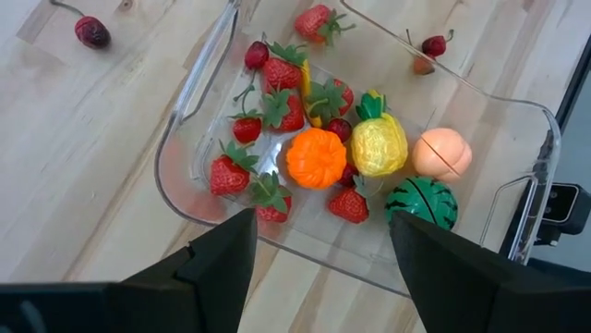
1. which way from the yellow pineapple are the jaws in the image, right or left?
left
2. Which horizontal direction must the watermelon itself travel to be centred in the picture?
left
3. Would the fingertips undershoot the level of the watermelon were the gripper moved 6.4 cm forward along its axis?
yes
